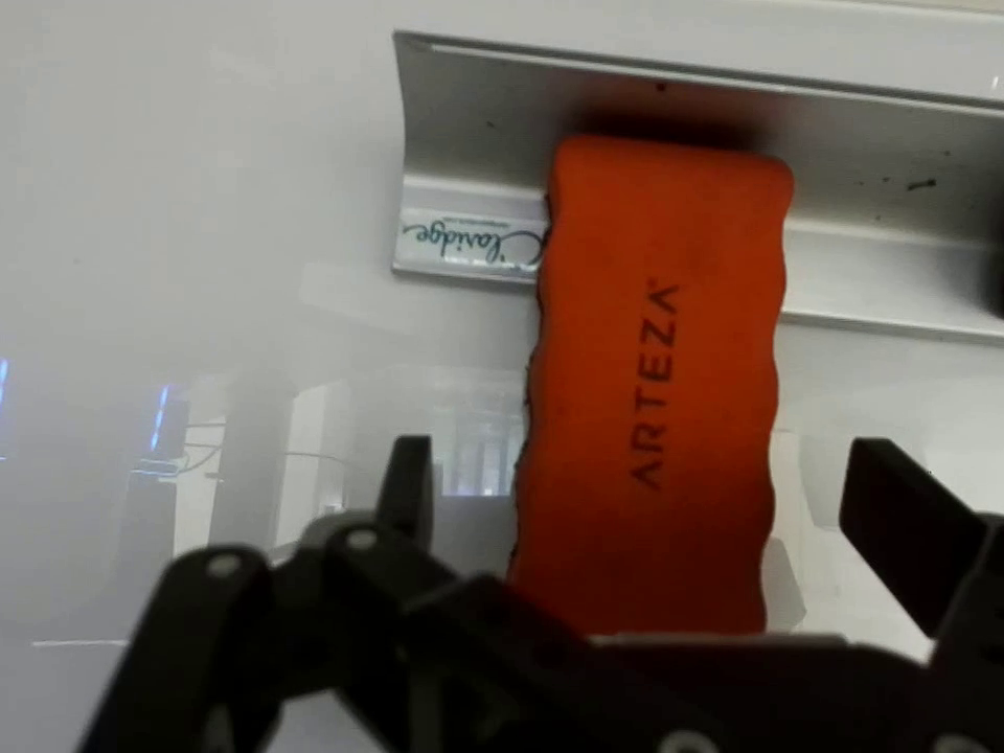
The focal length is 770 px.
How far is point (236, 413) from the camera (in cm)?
20.0
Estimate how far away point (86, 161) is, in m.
0.21
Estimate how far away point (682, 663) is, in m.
0.09
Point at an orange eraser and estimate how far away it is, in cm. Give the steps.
Position in the image: (645, 489)
Edge pixels: (528, 381), (776, 395)
Size in the image = √((776 − 528)² + (395 − 381)²) = 248 px
True size ≈ 5.3 cm
Distance = focal length × true size ÷ size in the image = 770 × 5.3 ÷ 248 = 16.5 cm
